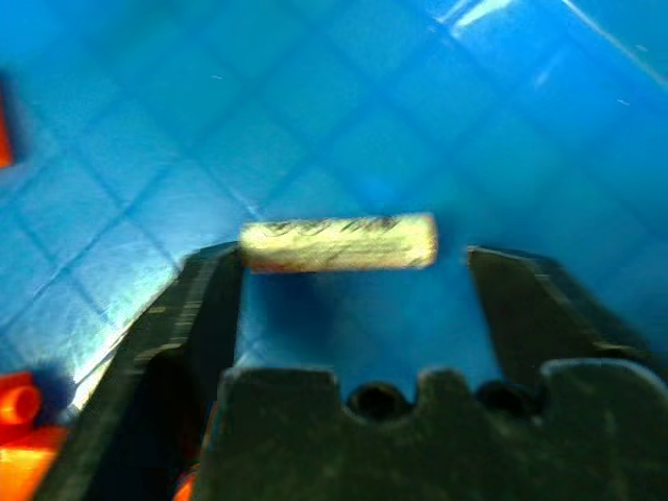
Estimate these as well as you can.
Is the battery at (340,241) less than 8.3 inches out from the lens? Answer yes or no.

Yes

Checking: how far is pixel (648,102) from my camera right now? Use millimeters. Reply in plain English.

The estimated depth of pixel (648,102) from the camera is 111 millimeters.

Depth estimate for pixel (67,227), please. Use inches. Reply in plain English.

The camera is separated from pixel (67,227) by 4.7 inches.

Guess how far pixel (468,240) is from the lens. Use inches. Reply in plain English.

Relative to the camera, pixel (468,240) sits at a depth of 4.3 inches.

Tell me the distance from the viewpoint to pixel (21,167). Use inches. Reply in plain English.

The camera is separated from pixel (21,167) by 4.9 inches.

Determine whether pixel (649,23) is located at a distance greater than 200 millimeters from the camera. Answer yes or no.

No

